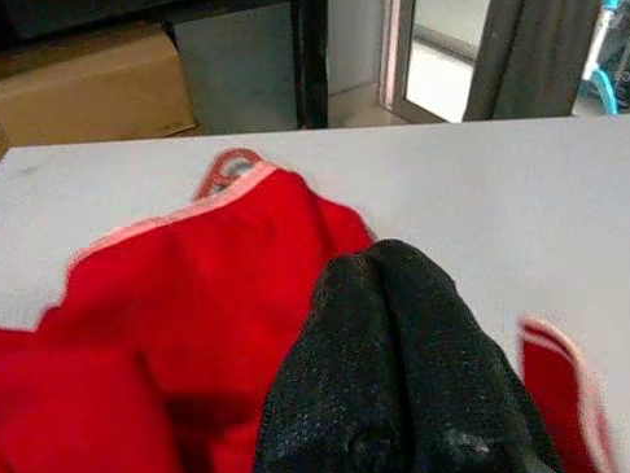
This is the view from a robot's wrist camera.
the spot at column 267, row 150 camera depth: 326 millimetres
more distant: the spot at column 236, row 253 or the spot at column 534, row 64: the spot at column 534, row 64
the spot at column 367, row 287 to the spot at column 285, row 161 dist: 245 millimetres
